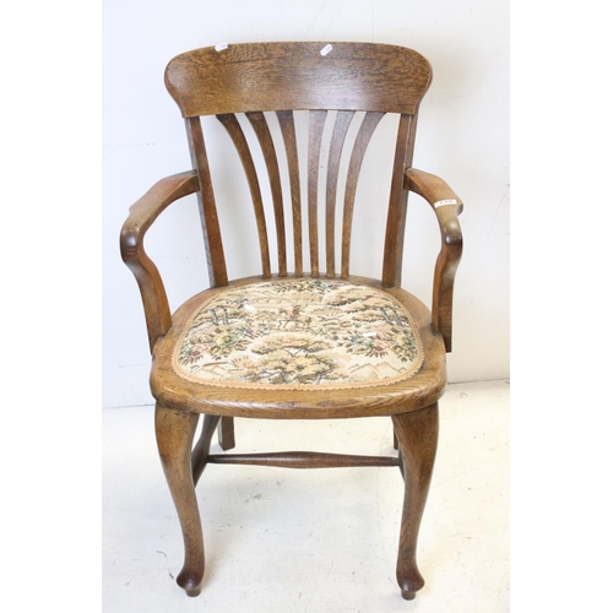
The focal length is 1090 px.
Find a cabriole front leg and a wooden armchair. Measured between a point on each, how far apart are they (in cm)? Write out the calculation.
Cabriole front leg: pixel (415, 487), depth ~ 181.4 cm
Wooden armchair: pixel (308, 303), depth ~ 195.9 cm
Offset across the image ~ 35.3 cm
Depth offset = 195.9 - 181.4 = 14.5 cm
Straight-line distance = sqrt(offset across the image**2 + depth offset**2) = sqrt(35.3**2 + 14.5**2) = 38.2 cm
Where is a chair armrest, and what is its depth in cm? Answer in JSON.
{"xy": [449, 244], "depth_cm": 174.9}
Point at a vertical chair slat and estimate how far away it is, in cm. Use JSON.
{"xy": [397, 202], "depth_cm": 204.6}
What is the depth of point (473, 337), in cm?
253.3
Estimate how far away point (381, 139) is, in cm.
229.9
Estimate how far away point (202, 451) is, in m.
2.030
